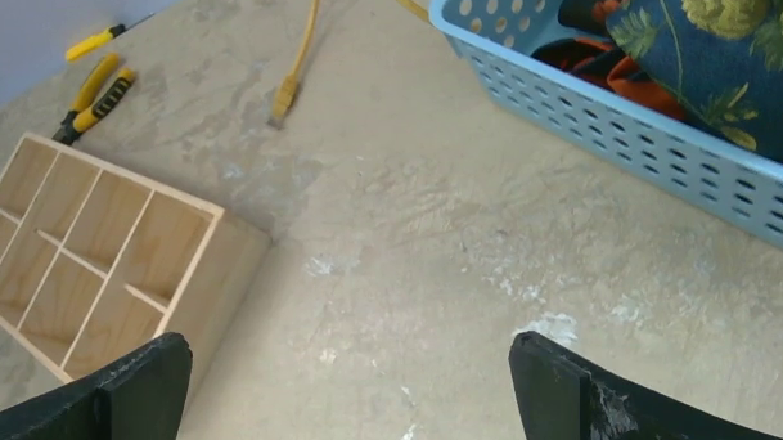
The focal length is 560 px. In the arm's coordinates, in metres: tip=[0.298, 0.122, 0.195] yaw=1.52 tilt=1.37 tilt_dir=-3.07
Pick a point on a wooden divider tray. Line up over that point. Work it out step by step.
Wooden divider tray: at (50, 256)
Spot straight below the gripper: (526, 439)
Error right in the image ≈ -0.370 m
Error up in the image ≈ 0.177 m
Image right, in the arm's axes = (cos(yaw), sin(yaw)) = (cos(1.52), sin(1.52)) = (0.051, 0.999)
Image up, in the arm's axes = (-sin(yaw), cos(yaw)) = (-0.999, 0.051)
Move = error right × image right + error up × image up = -0.370 × (0.051, 0.999) + 0.177 × (-0.999, 0.051) = (-0.196, -0.361) m
Target = tip + move = (0.298, 0.122) + (-0.196, -0.361) = (0.102, -0.239) m
Distance to move = √((-0.196)² + (-0.361)²) = 0.411 m
Lined up already (within 0.02 m)? 0.411 ≥ 0.02, so no
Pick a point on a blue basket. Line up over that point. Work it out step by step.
Blue basket: at (494, 7)
Spot straight below the gripper: (526, 439)
Error right in the image ≈ 0.031 m, after correcting for the viewing angle (in raw pixels, the point is left of the landing spot)
Error up in the image ≈ 0.226 m
Image right, in the arm's axes = (cos(yaw), sin(yaw)) = (cos(1.52), sin(1.52)) = (0.051, 0.999)
Image up, in the arm's axes = (-sin(yaw), cos(yaw)) = (-0.999, 0.051)
Move = error right × image right + error up × image up = 0.031 × (0.051, 0.999) + 0.226 × (-0.999, 0.051) = (-0.224, 0.042) m
Target = tip + move = (0.298, 0.122) + (-0.224, 0.042) = (0.074, 0.164) m
Distance to move = √((-0.224)² + 0.042²) = 0.228 m
Lined up already (within 0.02 m)? 0.228 ≥ 0.02, so no
